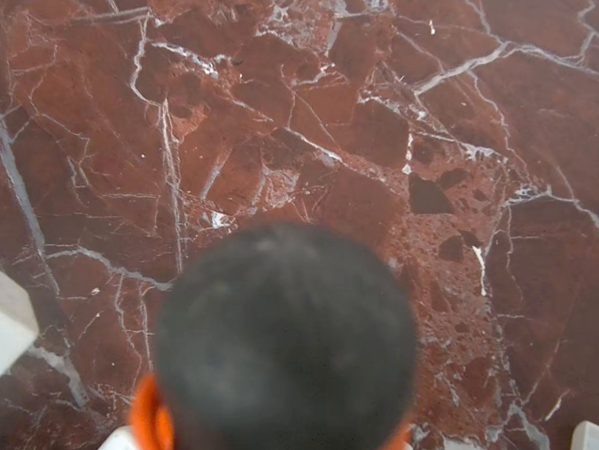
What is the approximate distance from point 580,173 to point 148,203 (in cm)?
26.7

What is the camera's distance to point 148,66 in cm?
25.5

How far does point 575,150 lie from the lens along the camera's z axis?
24.4 centimetres

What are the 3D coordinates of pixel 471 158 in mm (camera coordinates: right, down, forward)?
(108, -39, 239)

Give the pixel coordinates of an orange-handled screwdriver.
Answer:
(284,363)

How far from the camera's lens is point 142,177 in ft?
0.74

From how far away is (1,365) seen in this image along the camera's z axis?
10.0 centimetres

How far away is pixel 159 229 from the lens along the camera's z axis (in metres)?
0.21

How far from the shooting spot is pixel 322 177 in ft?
0.76

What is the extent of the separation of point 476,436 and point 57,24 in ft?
1.21

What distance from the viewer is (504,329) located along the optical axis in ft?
0.66

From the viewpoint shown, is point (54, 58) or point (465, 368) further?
point (54, 58)

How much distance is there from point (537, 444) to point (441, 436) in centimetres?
4.7

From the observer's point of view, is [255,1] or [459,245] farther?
[255,1]

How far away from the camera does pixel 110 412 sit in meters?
0.18

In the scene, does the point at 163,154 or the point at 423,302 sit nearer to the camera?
the point at 423,302

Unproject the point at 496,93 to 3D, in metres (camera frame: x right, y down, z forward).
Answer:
(0.131, -0.082, 0.257)

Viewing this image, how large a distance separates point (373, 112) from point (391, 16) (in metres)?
0.08
